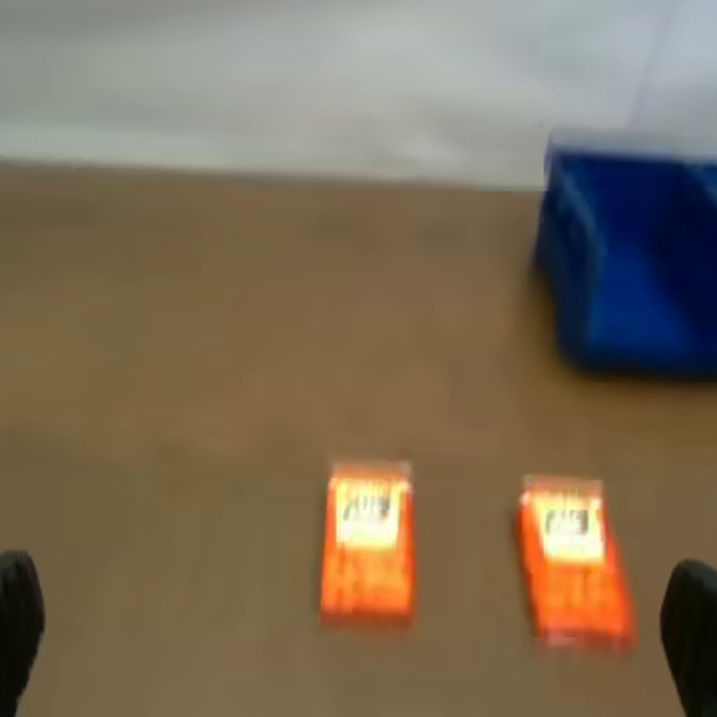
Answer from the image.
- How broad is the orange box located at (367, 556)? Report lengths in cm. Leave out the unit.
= 3.7
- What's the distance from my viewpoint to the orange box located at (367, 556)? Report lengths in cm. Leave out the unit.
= 26.9
